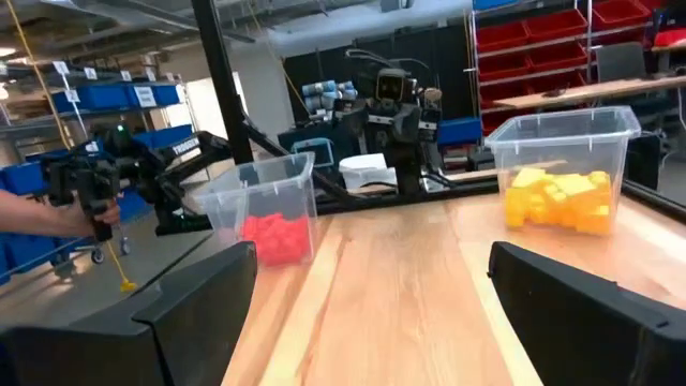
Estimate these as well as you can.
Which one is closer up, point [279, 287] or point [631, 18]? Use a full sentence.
Looking at point [279, 287] and point [631, 18], what sits nearer the lens is point [279, 287].
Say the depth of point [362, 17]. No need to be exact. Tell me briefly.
Point [362, 17] lies at roughly 4.9 metres from the camera.
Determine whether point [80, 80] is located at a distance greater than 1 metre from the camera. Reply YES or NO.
YES
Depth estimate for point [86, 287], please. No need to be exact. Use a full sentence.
The distance from the camera to point [86, 287] comes out to 2.8 metres.
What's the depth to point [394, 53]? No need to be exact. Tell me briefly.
The distance between the lens and point [394, 53] is 4.8 metres.
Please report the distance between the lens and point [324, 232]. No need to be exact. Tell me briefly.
The camera is separated from point [324, 232] by 0.7 metres.
